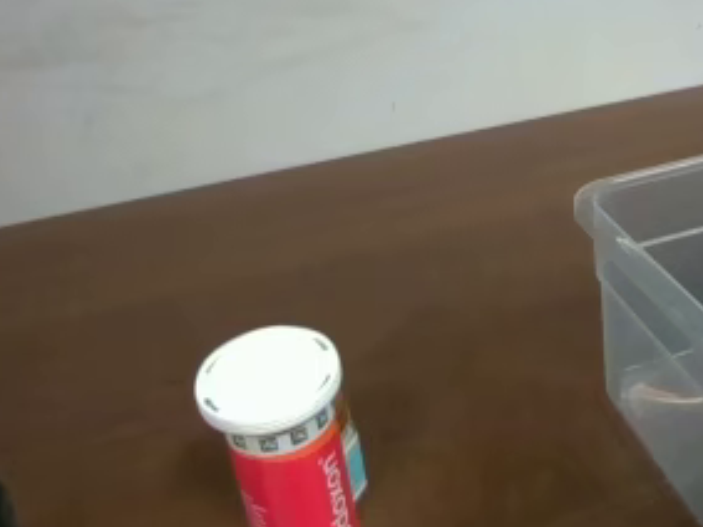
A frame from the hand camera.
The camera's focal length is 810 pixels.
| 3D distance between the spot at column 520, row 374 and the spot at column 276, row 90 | 31.7 cm |
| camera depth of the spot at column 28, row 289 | 53.2 cm |
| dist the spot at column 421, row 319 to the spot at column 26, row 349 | 22.4 cm |
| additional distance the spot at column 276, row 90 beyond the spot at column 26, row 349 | 13.4 cm |
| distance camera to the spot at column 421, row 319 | 43.7 cm |
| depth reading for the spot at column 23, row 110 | 58.4 cm |
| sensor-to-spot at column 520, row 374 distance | 38.6 cm |
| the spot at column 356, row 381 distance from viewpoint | 40.0 cm |
